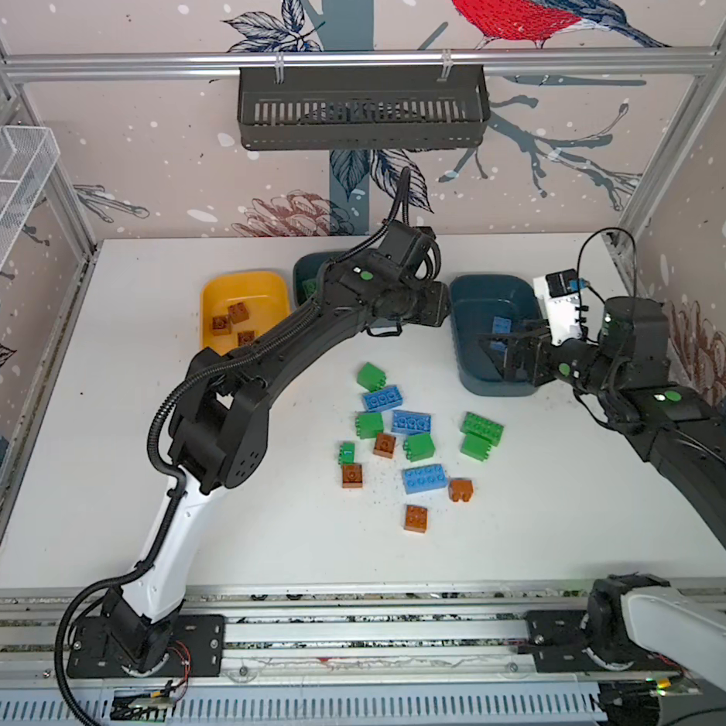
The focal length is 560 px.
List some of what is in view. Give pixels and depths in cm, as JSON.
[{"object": "brown lego", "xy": [416, 518], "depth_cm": 83.9}, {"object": "green lego", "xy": [473, 445], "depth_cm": 93.2}]
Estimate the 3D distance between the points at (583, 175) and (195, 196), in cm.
82.5
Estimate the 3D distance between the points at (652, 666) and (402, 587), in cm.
32.7
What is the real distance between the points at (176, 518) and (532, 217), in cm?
98.4
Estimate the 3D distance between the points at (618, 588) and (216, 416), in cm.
51.1
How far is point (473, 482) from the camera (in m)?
0.879
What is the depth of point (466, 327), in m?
1.095
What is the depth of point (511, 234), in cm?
128.2
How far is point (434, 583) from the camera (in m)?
0.817
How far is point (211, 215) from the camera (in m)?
1.251
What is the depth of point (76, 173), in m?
1.161
